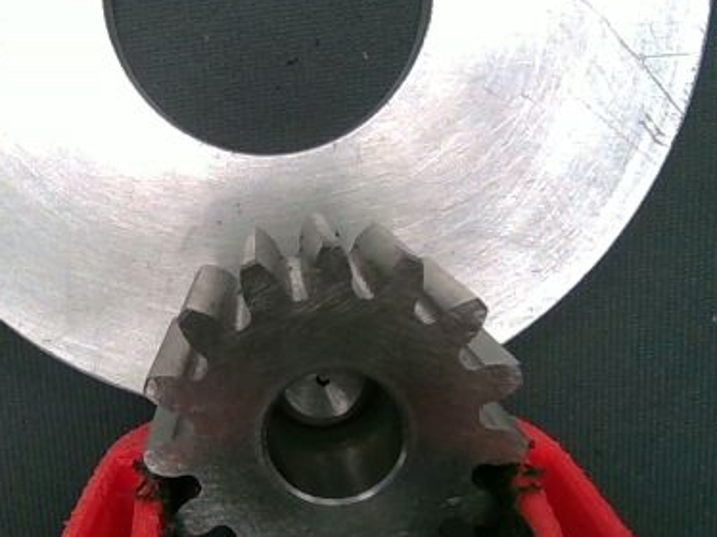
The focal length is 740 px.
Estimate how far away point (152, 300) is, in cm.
12.2
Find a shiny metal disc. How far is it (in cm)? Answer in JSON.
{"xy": [516, 146], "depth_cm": 11.8}
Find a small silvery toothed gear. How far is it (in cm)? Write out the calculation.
Position in the image: (300, 466)
Edges: (181, 313), (466, 521)
Size in the image = sqrt((466 - 181)**2 + (521 - 313)**2) = 353 px
Actual size ~ 3.8 cm
Depth = focal length * actual size / size in the image = 740 * 3.8 / 353 = 8.0 cm
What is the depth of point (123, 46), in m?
0.121
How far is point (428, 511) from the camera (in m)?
0.080
